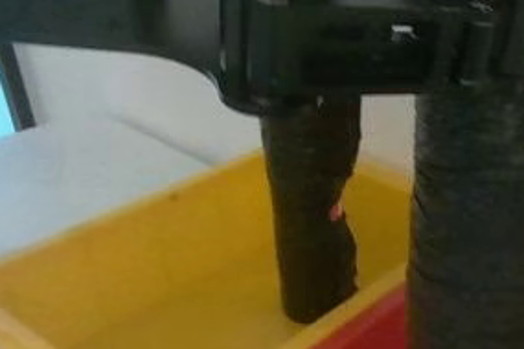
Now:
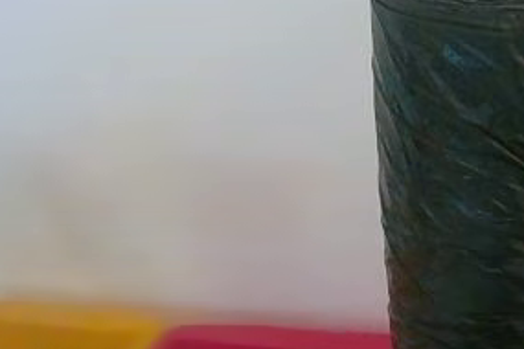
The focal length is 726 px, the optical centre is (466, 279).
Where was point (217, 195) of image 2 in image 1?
hidden
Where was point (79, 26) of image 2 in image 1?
out of view
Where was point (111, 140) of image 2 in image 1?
hidden
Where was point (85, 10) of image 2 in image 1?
out of view
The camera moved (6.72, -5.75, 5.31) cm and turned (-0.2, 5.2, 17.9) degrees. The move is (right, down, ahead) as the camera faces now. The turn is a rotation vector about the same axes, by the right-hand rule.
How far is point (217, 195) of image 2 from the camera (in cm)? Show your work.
Same point in image 1: hidden, so can't triangulate
Depth ≈ 40.4 cm
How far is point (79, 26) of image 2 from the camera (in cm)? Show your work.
Same point in image 1: out of view, so can't triangulate
Depth ≈ 36.0 cm
